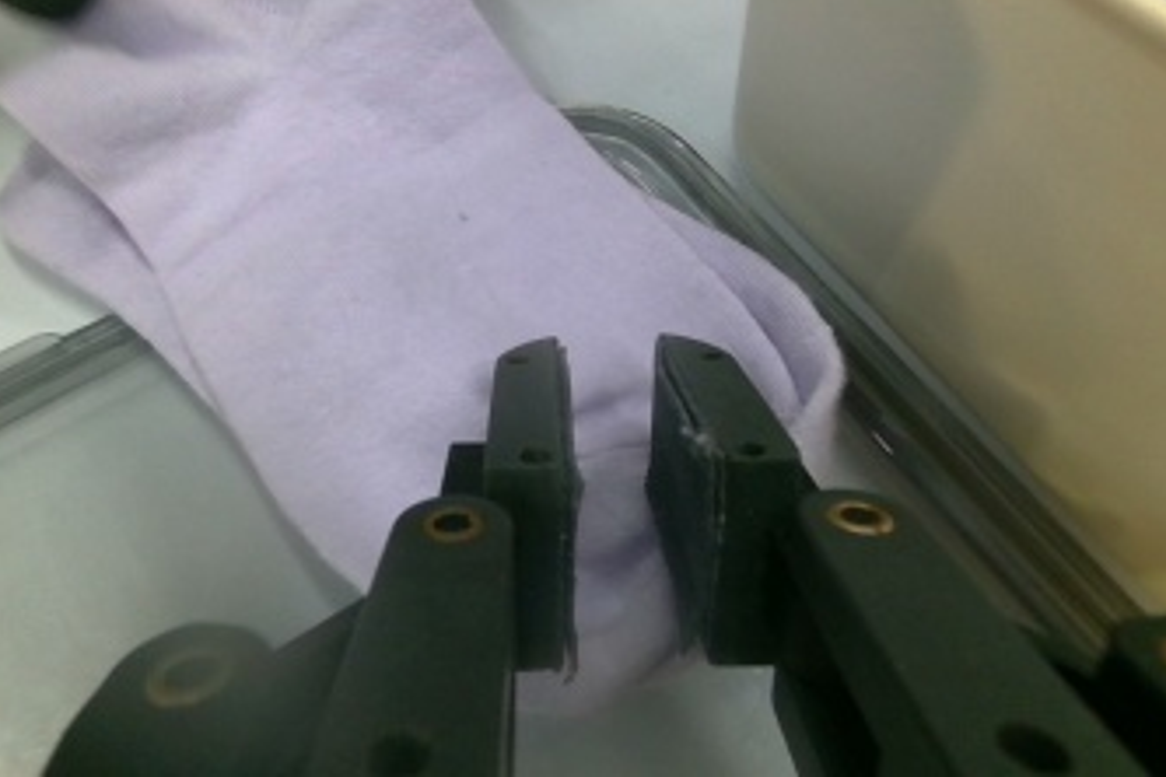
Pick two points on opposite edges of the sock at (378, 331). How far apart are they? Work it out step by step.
Actual size ≈ 7.7 cm
Endpoints: (253, 461), (575, 129)
Size in the image = √((575 − 253)² + (461 − 129)²) = 463 px
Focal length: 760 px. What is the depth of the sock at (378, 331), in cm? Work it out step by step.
Distance from the camera = focal length × actual size ÷ size in the image = 760 × 7.7 ÷ 463 = 12.6 cm
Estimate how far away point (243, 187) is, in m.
0.14
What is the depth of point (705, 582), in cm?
7.4
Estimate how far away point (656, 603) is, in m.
0.09
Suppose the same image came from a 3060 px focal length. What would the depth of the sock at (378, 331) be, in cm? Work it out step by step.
Distance from the camera = focal length × actual size ÷ size in the image = 3060 × 7.7 ÷ 463 = 50.9 cm
